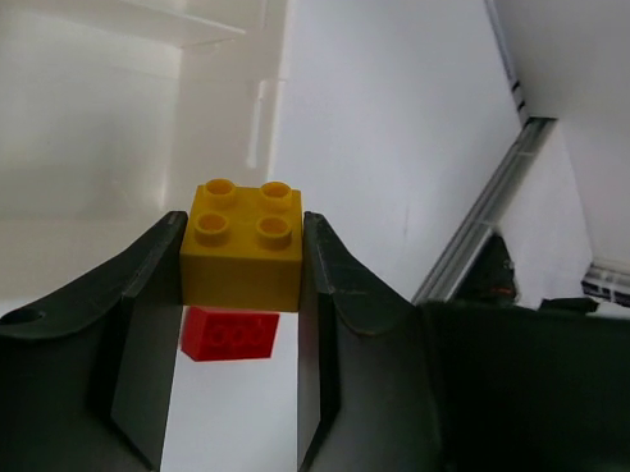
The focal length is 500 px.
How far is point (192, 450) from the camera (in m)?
0.345
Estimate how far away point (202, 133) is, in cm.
28.4
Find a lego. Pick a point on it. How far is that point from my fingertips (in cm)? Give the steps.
Where the fingertips would meet: at (231, 225), depth ≈ 14.9 cm
Lego: at (242, 251), depth ≈ 12.6 cm
Forward = object depth - fingertip depth = 12.6 - 14.9 = -2.3 cm
Right of the fingertips ≈ 0.4 cm
Down from the fingertips ≈ 0.4 cm
Straight-line distance = sqrt(forward^2 + right^2 + down^2) = sqrt((-2.3)^2 + 0.4^2 + 0.4^2) = 2.4 cm
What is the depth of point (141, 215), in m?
0.301
